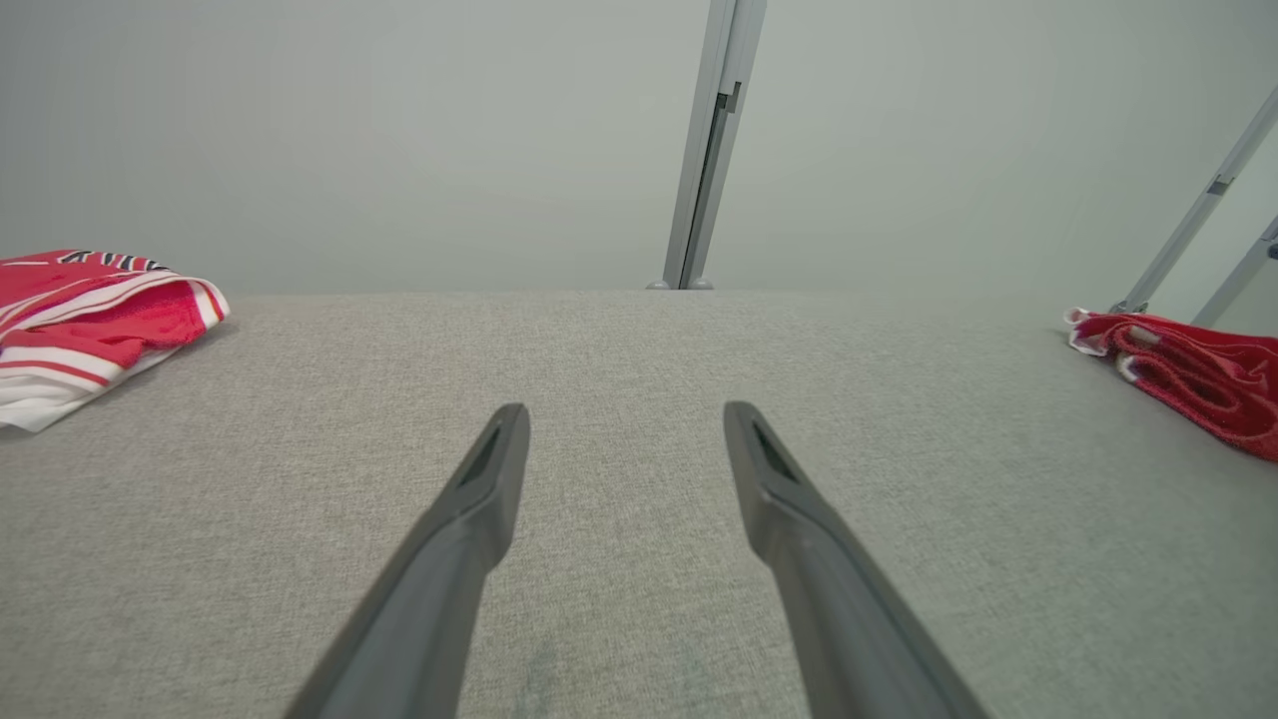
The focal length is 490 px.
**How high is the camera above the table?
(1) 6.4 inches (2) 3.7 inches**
(1)

